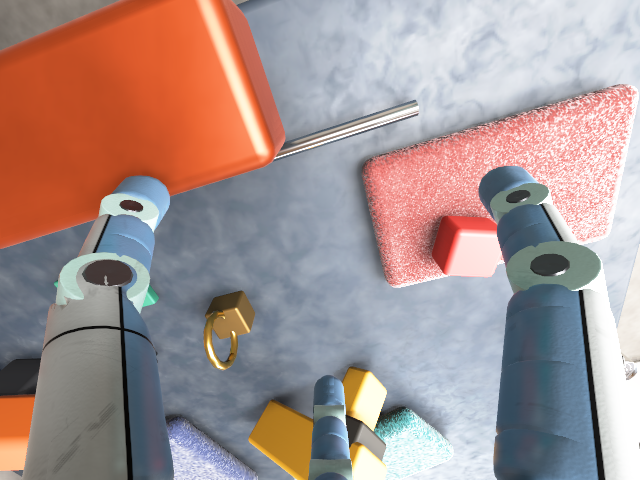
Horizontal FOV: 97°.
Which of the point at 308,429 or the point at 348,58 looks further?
the point at 308,429

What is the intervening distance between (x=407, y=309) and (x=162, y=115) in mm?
503

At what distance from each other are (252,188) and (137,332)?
371mm

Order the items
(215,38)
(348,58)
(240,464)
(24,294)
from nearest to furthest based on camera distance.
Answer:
(215,38) → (348,58) → (24,294) → (240,464)

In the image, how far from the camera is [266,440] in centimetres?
55.7

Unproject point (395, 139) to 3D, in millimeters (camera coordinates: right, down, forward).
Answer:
(103, -137, 384)

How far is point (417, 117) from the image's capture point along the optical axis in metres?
0.371

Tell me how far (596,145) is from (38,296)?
2.913 feet

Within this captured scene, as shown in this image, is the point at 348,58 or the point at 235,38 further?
the point at 348,58

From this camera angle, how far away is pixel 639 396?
167.6 centimetres

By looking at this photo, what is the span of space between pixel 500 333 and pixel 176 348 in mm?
646

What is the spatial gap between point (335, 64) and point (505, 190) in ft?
1.042

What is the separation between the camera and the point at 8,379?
52.4cm

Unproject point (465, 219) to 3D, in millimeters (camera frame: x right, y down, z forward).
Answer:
(195, -27, 377)

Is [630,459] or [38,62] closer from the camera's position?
[630,459]

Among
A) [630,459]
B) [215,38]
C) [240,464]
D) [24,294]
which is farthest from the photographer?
[240,464]

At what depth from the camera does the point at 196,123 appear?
0.113m

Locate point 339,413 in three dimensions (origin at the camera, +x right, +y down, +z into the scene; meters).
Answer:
(0.010, 0.090, 0.146)

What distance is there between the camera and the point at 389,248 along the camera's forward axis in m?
0.418

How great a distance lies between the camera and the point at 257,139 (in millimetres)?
117

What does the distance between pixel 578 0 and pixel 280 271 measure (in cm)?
51.1

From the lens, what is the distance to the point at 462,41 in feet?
1.092

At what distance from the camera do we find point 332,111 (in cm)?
36.7
